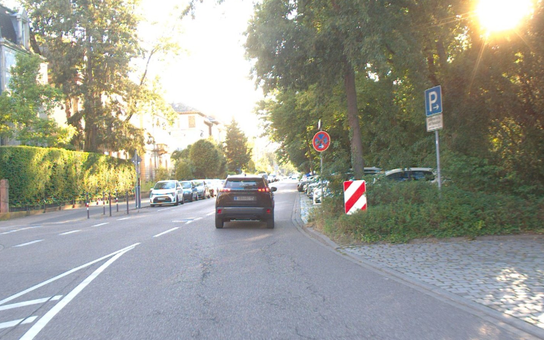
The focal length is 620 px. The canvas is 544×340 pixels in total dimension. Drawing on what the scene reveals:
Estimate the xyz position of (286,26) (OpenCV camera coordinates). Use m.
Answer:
(0.34, -3.17, 14.45)

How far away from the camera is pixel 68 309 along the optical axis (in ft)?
23.6

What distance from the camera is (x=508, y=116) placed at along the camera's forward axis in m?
14.1

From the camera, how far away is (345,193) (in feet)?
48.4

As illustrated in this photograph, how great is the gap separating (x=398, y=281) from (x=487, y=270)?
154cm

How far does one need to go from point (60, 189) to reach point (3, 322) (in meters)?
29.3

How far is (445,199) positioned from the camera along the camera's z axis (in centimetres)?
1406

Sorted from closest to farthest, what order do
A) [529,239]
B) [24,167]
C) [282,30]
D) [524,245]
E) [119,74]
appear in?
[524,245] < [529,239] < [282,30] < [24,167] < [119,74]

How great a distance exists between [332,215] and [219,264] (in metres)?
5.52

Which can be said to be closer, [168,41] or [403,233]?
[403,233]

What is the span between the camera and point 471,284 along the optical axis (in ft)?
28.6

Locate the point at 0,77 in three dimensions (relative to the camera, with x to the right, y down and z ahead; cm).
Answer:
(-1771, -579, 4050)

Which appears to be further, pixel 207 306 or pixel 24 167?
pixel 24 167

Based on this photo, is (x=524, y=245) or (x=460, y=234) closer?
(x=524, y=245)

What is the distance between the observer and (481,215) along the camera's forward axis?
13.9 meters

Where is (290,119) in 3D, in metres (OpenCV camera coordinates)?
(1.74, -4.48, 57.60)

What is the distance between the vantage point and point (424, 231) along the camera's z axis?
13766 mm

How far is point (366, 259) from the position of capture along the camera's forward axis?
462 inches

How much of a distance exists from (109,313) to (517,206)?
33.7 feet

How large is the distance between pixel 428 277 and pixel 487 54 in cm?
740

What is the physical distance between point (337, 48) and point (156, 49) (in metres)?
40.8

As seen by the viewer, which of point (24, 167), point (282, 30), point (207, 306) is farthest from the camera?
point (24, 167)

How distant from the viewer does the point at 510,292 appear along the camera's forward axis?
26.3ft
